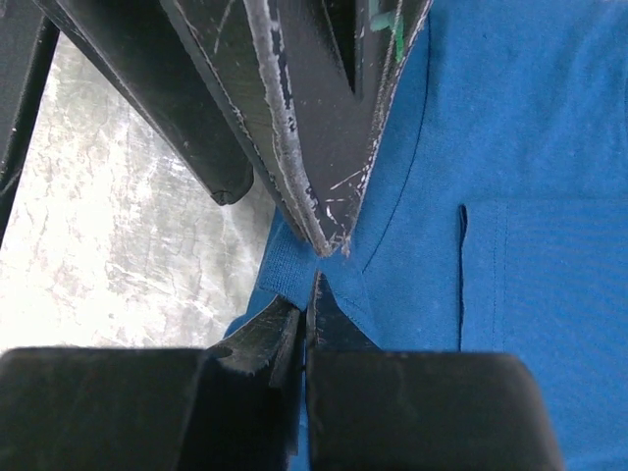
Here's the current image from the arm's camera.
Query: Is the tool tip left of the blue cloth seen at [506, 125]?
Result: Yes.
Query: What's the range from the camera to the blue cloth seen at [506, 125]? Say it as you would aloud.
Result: Eight inches.
